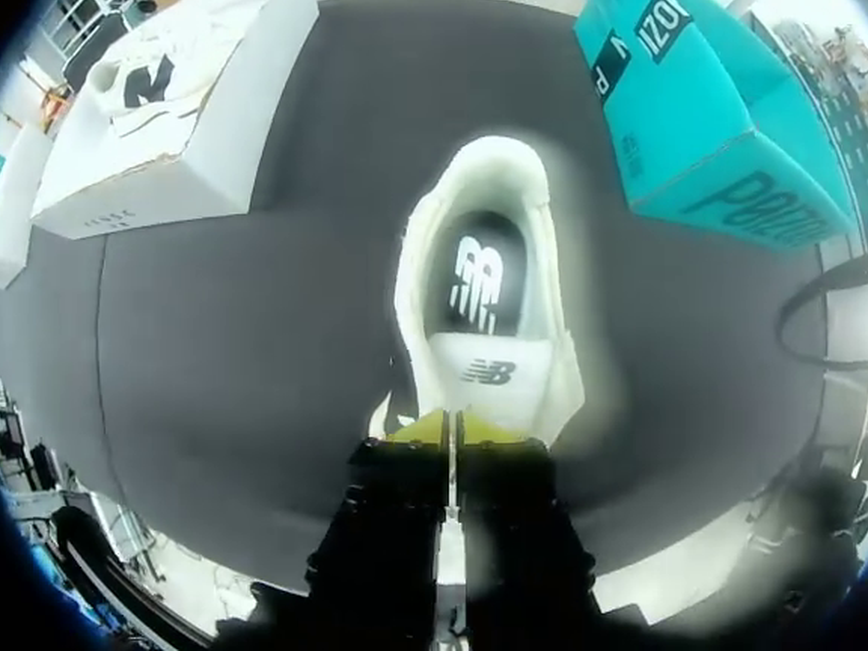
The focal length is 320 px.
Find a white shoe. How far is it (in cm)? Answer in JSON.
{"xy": [495, 300], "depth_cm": 18.7}
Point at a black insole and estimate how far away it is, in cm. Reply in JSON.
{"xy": [478, 273], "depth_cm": 18.8}
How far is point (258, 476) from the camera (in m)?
0.195
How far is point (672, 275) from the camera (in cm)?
25.9
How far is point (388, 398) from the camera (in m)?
0.216
